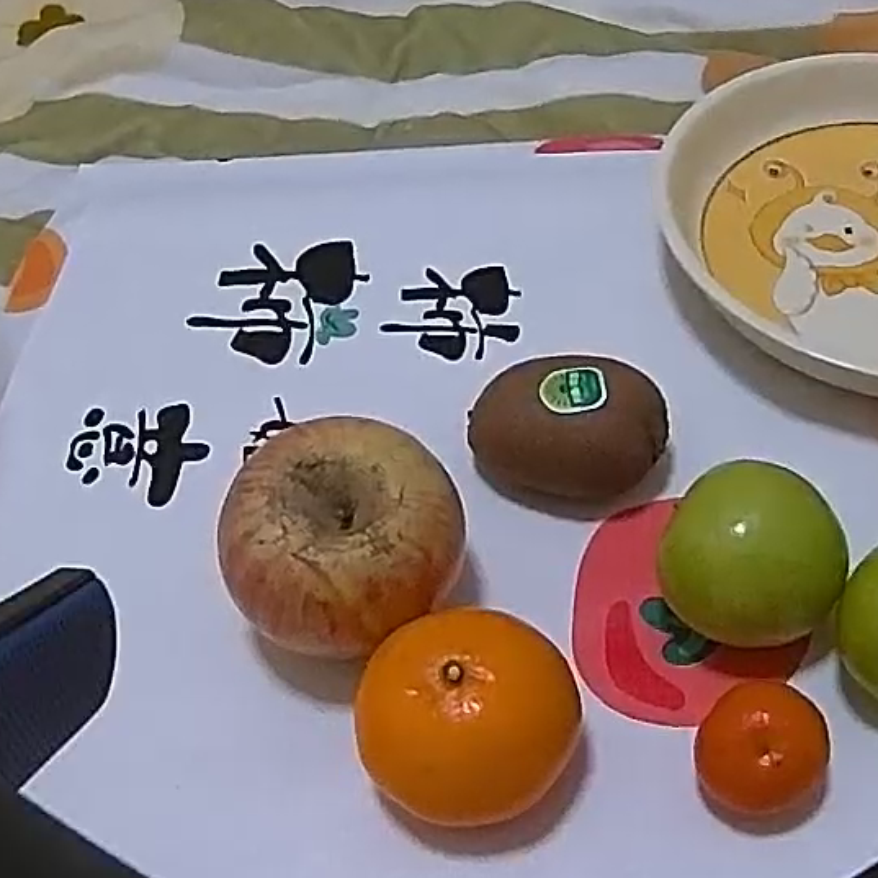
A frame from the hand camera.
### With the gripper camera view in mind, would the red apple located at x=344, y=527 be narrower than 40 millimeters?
No

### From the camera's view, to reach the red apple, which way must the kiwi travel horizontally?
Left

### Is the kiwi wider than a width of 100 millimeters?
No

